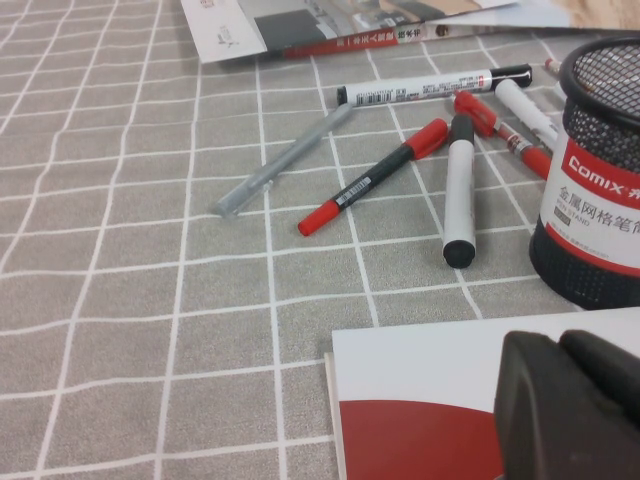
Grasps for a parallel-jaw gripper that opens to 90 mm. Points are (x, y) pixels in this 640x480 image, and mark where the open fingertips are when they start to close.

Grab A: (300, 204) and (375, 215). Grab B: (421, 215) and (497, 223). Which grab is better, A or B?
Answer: A

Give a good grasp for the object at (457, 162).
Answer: [[369, 157], [494, 178]]

